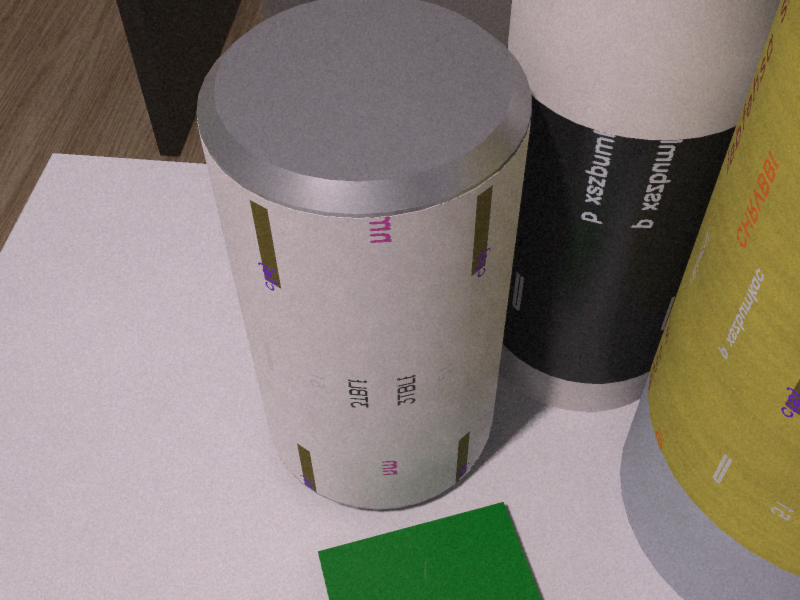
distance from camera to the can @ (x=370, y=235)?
16.3 centimetres
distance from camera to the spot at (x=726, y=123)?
18.9 centimetres
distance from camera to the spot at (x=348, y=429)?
21.6 centimetres
